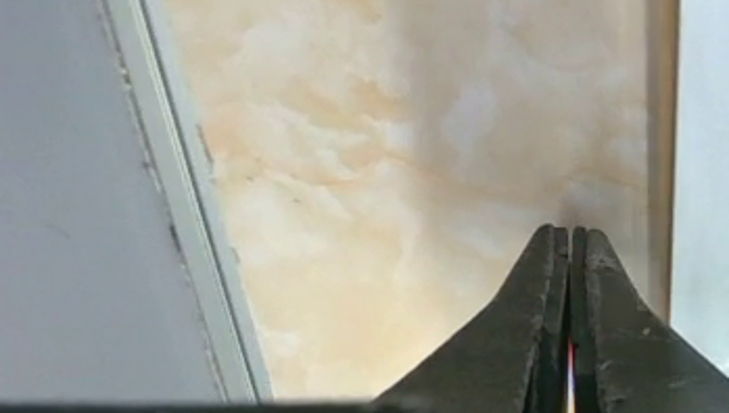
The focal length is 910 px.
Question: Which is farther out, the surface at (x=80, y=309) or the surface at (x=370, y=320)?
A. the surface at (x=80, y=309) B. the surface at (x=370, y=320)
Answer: A. the surface at (x=80, y=309)

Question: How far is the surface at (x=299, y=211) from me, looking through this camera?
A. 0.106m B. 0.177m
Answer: B. 0.177m

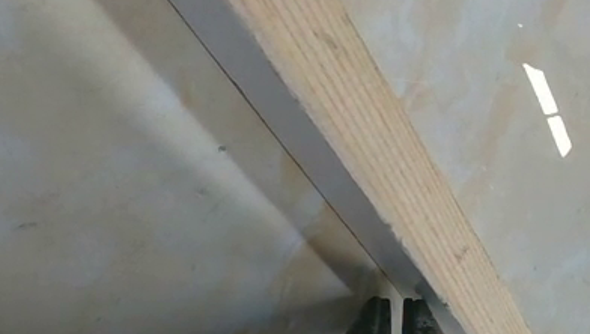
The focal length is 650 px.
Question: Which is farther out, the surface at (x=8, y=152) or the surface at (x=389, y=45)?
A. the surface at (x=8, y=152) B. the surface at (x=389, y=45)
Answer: B. the surface at (x=389, y=45)

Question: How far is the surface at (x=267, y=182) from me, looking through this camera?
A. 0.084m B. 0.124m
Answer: B. 0.124m

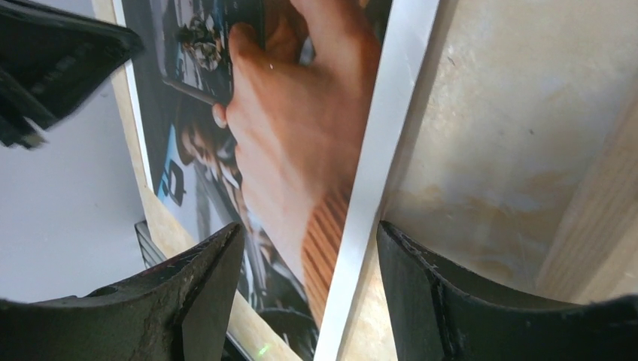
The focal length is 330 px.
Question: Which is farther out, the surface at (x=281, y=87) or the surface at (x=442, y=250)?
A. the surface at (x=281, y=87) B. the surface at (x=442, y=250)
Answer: A. the surface at (x=281, y=87)

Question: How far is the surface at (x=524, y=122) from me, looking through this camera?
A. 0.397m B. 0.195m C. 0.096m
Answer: C. 0.096m

